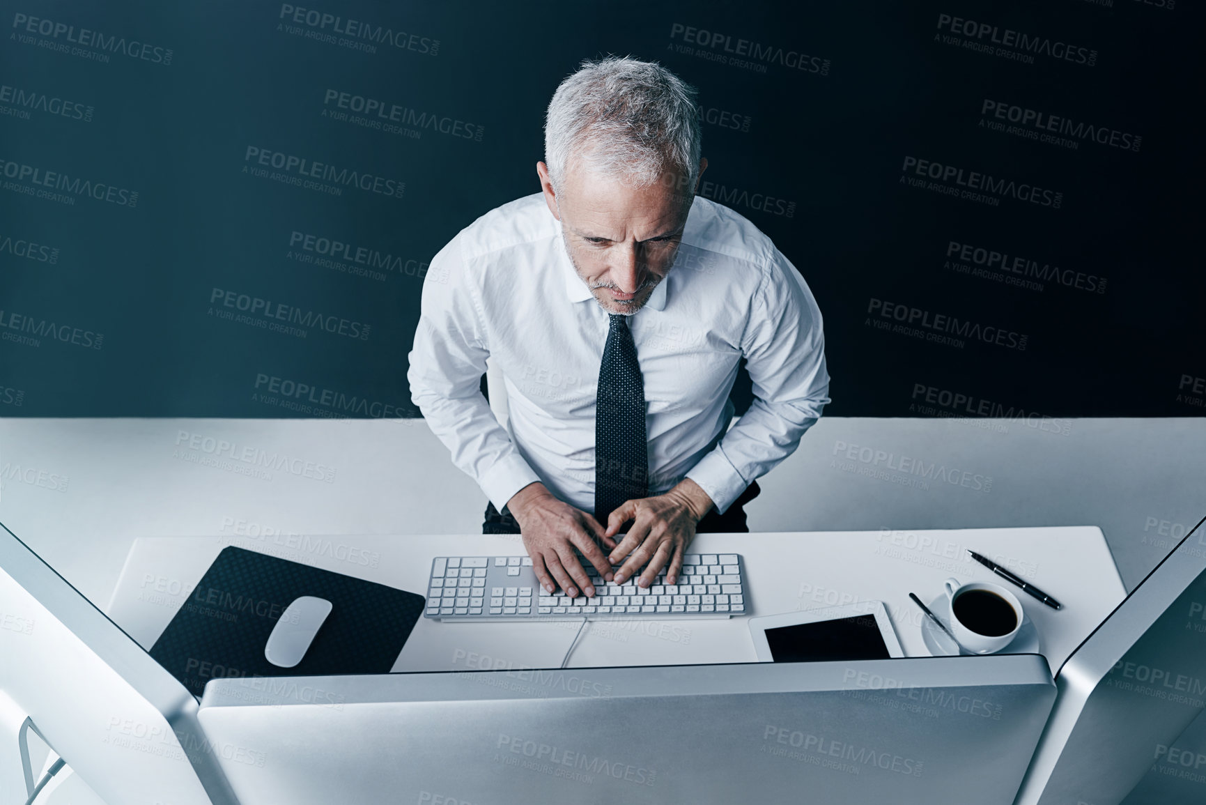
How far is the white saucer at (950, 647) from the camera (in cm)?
121.3
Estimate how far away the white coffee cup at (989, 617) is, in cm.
114.7
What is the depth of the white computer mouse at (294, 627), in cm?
121.0
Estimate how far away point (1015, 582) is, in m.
1.314
